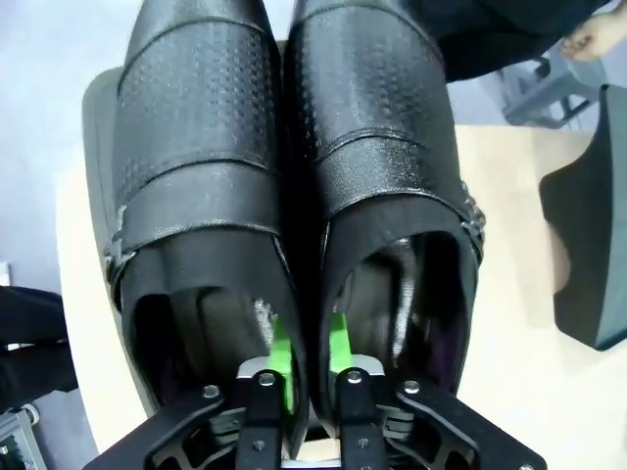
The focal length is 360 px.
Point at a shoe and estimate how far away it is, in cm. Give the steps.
Pixel: (351, 80)
Edges: (307, 212), (469, 197)
Apparent size = sqrt((469 - 307)^2 + (212 - 197)^2) = 163 px
Actual size ≈ 6.0 cm
Depth = focal length * actual size / apparent size = 360 * 6.0 / 163 = 13.3 cm
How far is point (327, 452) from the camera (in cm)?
27.2
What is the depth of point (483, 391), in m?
0.298
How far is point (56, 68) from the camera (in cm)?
101.8
